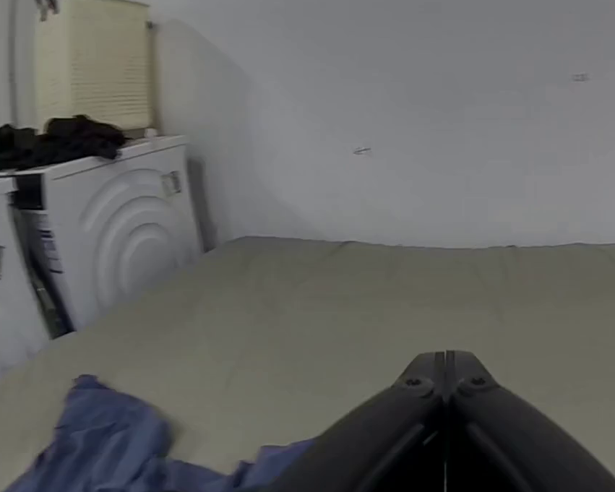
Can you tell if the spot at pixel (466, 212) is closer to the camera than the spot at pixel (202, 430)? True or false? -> False.
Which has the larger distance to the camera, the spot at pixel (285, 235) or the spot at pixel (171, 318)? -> The spot at pixel (285, 235).
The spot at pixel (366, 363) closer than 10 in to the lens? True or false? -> False.
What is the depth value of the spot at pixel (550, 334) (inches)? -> Roughly 24.1 in.
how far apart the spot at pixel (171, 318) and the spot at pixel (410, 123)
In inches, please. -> Roughly 31.8 in.
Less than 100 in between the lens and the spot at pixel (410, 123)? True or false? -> True.
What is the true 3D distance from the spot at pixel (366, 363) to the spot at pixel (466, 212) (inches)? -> Roughly 25.9 in.
